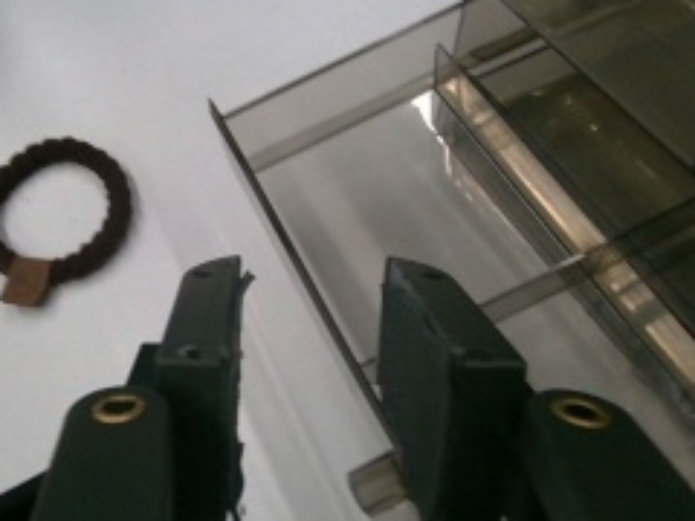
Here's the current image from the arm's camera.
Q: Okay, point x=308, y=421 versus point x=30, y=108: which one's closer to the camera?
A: Point x=308, y=421.
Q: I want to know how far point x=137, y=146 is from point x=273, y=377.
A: 10.7 cm.
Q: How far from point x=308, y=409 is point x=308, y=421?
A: 0.3 cm.
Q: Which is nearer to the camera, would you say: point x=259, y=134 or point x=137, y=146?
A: Point x=259, y=134.
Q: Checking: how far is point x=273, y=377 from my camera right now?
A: 18.6 cm.
